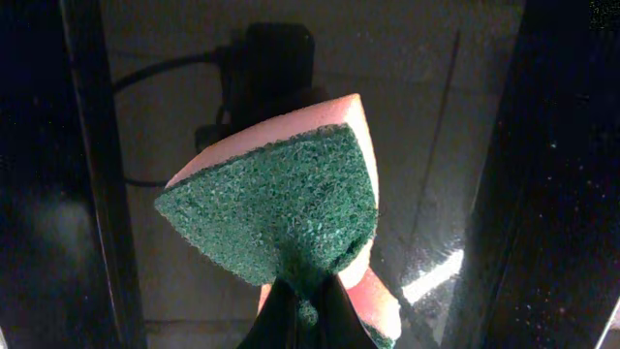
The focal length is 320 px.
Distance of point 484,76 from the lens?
The depth is 11.9 cm.
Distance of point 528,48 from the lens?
The depth is 11.8 cm.
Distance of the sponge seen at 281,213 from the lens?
The depth is 9.1 cm.
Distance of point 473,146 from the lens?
The depth is 12.9 cm.
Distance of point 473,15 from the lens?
The depth is 11.2 cm.
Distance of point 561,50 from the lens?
The depth is 11.4 cm.
